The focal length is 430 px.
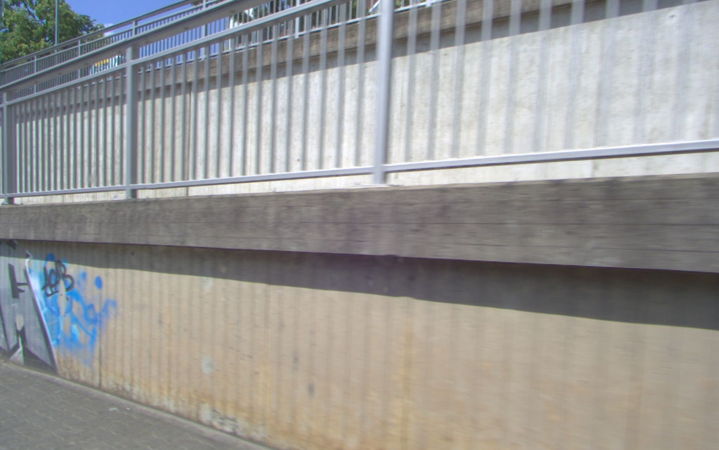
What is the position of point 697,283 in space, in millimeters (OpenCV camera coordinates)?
(1266, 209, 1612)

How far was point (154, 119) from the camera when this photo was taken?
11.4 ft

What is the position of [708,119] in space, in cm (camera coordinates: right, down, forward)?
(357, -103, 447)

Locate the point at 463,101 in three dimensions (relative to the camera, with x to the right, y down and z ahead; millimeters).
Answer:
(514, -582, 2157)

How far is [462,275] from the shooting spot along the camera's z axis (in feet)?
6.83

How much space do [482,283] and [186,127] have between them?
246cm

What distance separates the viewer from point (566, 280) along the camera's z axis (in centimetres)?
183

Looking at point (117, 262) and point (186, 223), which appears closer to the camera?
point (186, 223)

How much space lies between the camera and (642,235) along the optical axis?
1.63m

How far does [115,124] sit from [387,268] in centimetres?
296

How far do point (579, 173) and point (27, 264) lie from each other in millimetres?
6163

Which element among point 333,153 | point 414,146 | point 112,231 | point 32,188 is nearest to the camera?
point 414,146

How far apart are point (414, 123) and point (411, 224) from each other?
1.85 feet

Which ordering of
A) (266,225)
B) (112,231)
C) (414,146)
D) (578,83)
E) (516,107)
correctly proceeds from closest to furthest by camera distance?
(578,83)
(516,107)
(414,146)
(266,225)
(112,231)

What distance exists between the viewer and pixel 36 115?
468 centimetres

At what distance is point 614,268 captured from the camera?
1.66 metres

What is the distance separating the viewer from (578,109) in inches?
75.2

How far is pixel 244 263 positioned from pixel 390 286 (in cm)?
109

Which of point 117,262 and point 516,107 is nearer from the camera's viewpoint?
point 516,107

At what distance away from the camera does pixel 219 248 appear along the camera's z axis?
111 inches

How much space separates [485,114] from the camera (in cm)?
210

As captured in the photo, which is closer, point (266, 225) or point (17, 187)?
point (266, 225)

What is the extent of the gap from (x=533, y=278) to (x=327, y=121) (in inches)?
58.0
